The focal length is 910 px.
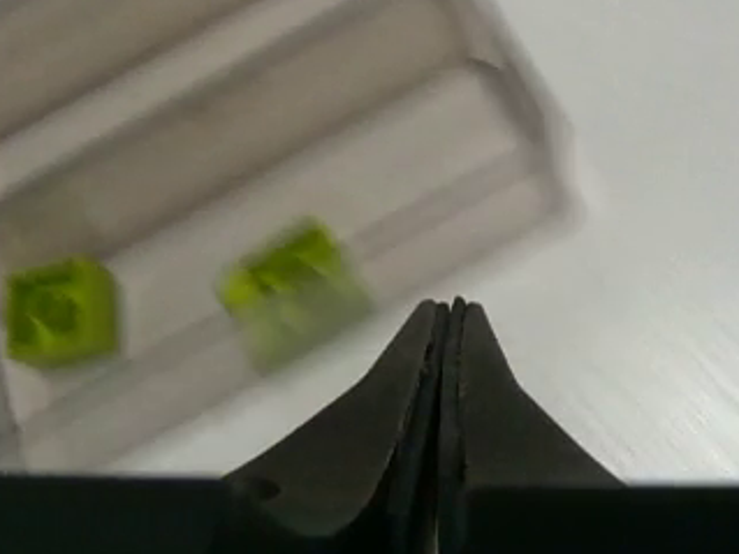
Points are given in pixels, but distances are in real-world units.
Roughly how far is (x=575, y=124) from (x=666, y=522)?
0.980 feet

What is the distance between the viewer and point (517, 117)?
0.326 meters

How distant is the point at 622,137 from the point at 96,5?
23.3 centimetres

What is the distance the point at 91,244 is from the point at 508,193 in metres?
0.162

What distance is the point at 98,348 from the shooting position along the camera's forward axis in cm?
33.9

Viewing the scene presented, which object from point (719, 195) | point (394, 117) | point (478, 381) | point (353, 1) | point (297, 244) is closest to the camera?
point (478, 381)

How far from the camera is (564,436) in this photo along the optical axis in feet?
0.299

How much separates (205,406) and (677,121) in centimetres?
19.2

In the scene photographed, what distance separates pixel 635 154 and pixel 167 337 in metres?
0.180

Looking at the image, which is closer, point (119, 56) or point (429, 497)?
point (429, 497)

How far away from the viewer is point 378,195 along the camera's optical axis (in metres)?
0.333

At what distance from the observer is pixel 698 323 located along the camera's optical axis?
282 millimetres

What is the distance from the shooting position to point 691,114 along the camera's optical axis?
30.6 centimetres

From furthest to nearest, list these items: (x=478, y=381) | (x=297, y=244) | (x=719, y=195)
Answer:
(x=297, y=244)
(x=719, y=195)
(x=478, y=381)

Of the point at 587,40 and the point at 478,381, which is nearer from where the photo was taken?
the point at 478,381

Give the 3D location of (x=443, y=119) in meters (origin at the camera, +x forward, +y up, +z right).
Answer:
(0.335, 0.059, 0.028)

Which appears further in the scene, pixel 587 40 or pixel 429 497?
pixel 587 40

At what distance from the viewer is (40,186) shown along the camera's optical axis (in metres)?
0.381

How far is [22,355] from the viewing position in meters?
0.339

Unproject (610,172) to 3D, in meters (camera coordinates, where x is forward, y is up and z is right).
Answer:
(0.308, 0.036, 0.084)

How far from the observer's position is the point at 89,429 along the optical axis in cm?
33.8

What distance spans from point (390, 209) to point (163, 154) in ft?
0.327

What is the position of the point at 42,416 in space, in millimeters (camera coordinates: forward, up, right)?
(343, -49, -115)
